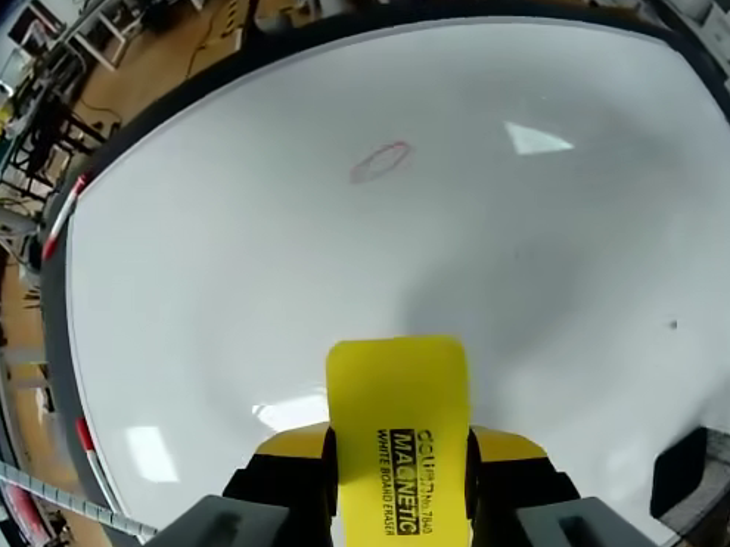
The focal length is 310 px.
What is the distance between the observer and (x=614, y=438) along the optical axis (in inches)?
5.54

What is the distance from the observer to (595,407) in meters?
0.149

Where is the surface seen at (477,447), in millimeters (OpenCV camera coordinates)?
(34, 54, 81)

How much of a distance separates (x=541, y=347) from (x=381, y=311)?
0.102m

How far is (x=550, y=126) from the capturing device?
0.615 feet

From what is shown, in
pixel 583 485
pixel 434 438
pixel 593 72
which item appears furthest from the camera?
pixel 593 72

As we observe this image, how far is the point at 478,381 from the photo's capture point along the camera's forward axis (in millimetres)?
167

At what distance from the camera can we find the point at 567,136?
0.184 m

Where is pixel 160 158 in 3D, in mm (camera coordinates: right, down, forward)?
(-204, -114, 242)

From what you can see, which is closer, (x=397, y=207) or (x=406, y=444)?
(x=406, y=444)

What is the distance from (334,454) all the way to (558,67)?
32.8 cm

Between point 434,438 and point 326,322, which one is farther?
point 326,322

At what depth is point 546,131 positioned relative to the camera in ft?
0.614

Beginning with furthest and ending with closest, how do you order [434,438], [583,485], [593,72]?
[593,72]
[583,485]
[434,438]

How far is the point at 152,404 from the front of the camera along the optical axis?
0.198 m

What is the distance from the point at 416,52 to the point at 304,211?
17.1cm

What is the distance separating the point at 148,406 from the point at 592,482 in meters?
0.352

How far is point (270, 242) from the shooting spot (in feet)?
0.664

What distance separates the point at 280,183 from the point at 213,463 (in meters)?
0.213

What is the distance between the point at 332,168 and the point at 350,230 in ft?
0.158

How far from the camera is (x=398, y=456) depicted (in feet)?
0.287

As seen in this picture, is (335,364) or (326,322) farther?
(326,322)

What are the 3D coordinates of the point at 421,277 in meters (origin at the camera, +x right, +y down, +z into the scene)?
(0.033, 0.003, 0.183)
